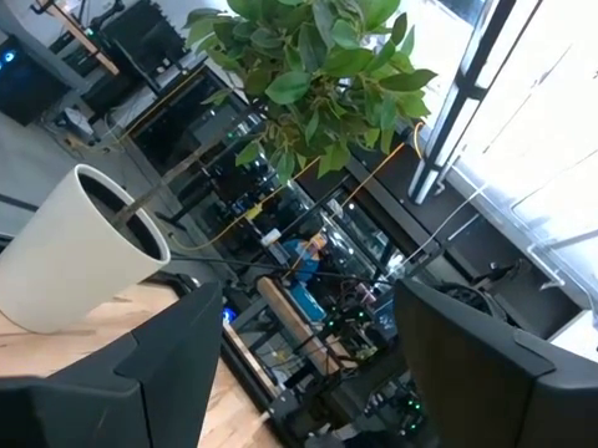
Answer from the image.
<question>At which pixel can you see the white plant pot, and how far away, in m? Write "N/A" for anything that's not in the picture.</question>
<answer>x=72, y=254, 0.35 metres</answer>
